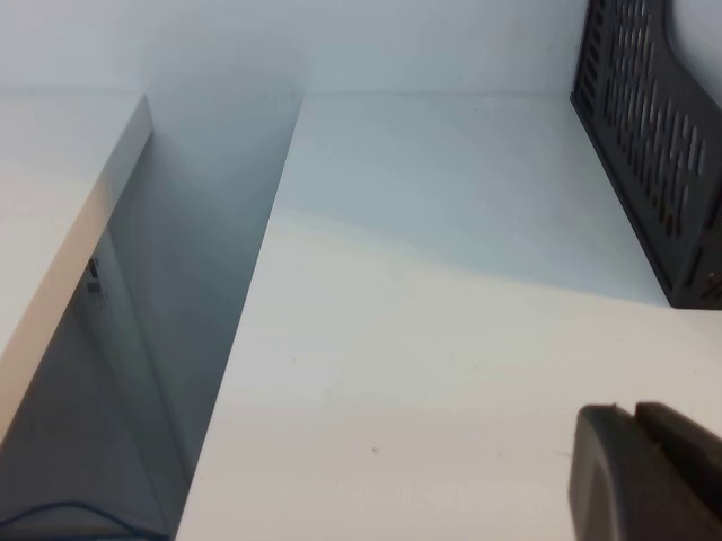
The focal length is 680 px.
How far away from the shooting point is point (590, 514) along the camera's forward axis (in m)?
0.103

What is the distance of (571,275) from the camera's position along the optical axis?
0.396 meters

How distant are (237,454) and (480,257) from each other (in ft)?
0.624

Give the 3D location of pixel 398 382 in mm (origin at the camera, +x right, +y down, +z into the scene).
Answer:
(20, 50, 330)

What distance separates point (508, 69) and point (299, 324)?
1.063 ft

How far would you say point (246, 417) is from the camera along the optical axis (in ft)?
1.031

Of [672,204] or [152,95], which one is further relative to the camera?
[152,95]

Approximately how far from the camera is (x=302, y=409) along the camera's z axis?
12.51 inches

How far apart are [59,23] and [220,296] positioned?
29.7cm

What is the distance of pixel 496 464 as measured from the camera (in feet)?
0.964

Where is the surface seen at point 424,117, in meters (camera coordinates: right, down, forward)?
(0.055, -0.131, 0.549)

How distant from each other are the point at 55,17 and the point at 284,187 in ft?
0.788

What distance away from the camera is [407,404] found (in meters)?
0.320

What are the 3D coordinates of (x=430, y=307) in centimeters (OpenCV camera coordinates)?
(4.0, 1.5, 37.3)

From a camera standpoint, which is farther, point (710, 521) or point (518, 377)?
point (518, 377)

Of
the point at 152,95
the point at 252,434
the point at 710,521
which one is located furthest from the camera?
the point at 152,95

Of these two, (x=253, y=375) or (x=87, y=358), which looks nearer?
(x=253, y=375)

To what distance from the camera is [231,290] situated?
2.331 ft

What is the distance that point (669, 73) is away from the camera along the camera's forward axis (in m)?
0.375

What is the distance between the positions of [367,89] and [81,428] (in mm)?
464

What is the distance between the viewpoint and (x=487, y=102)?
56.9 cm

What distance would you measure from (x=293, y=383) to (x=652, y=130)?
25.5 cm

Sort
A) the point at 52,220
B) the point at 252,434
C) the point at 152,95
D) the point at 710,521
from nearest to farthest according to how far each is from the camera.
1. the point at 710,521
2. the point at 252,434
3. the point at 52,220
4. the point at 152,95
